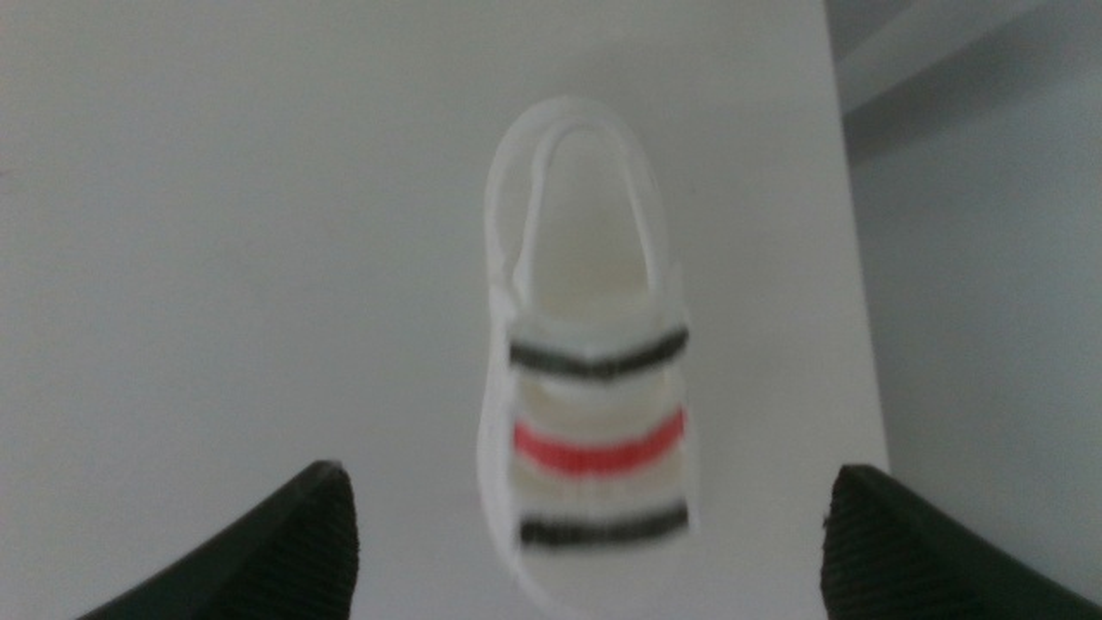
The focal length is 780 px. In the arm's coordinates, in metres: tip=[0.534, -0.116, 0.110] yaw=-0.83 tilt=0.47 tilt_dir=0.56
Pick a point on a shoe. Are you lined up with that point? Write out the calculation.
Shoe: pixel (588, 446)
Going straight down, the gripper lands at: (554, 483)
Error right in the image ≈ 0.007 m
Error up in the image ≈ 0.008 m
Image right, in the arm's axes = (cos(yaw), sin(yaw)) = (cos(-0.83), sin(-0.83)) = (0.675, -0.738)
Image up, in the arm's axes = (-sin(yaw), cos(yaw)) = (0.738, 0.675)
Move = error right · image right + error up · image up = 0.007 · (0.675, -0.738) + 0.008 · (0.738, 0.675) = (0.011, 0.000) m
Goal = tip + move = (0.534, -0.116) + (0.011, 0.000) = (0.545, -0.116) m
Distance to move = √(0.011² + 0.000²) = 0.011 m
Lined up (within 0.02 m)? 0.011 < 0.02, so yes
